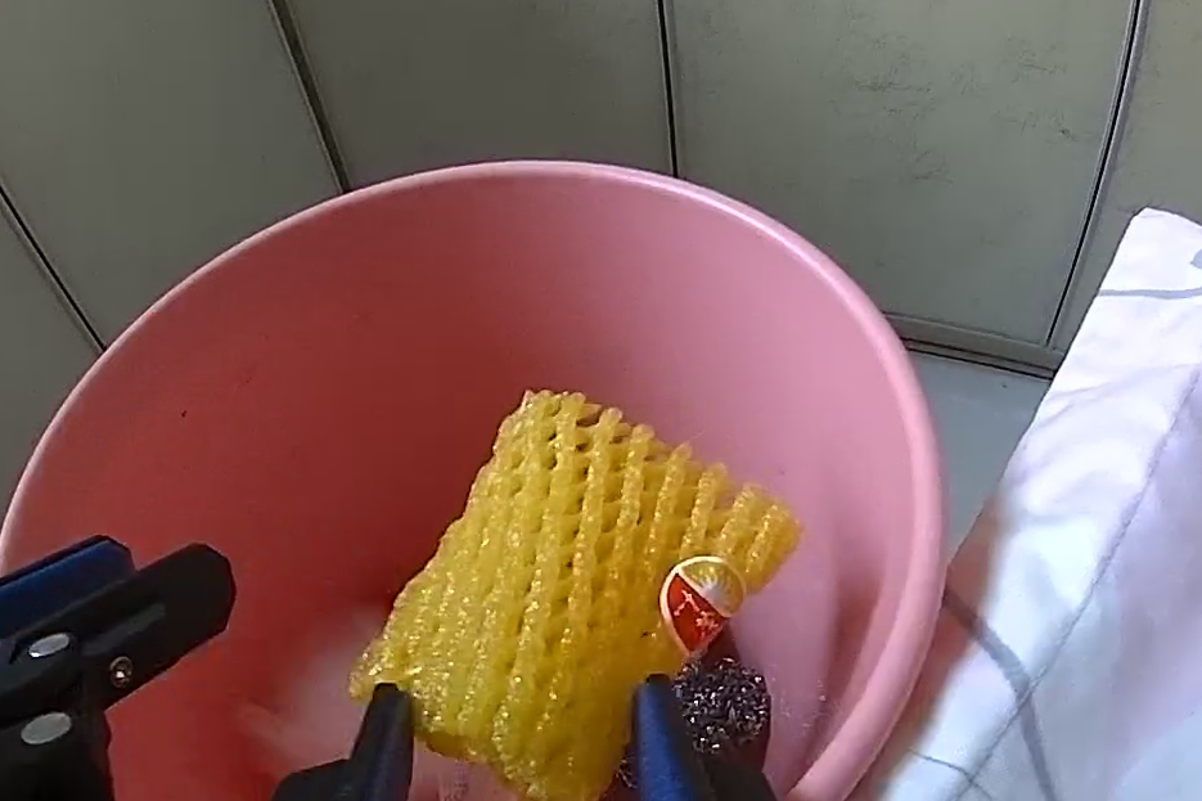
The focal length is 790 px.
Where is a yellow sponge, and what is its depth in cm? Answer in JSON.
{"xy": [527, 635], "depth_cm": 12.7}
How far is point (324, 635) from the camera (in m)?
0.31
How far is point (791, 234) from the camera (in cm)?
18.0
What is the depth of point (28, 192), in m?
0.46
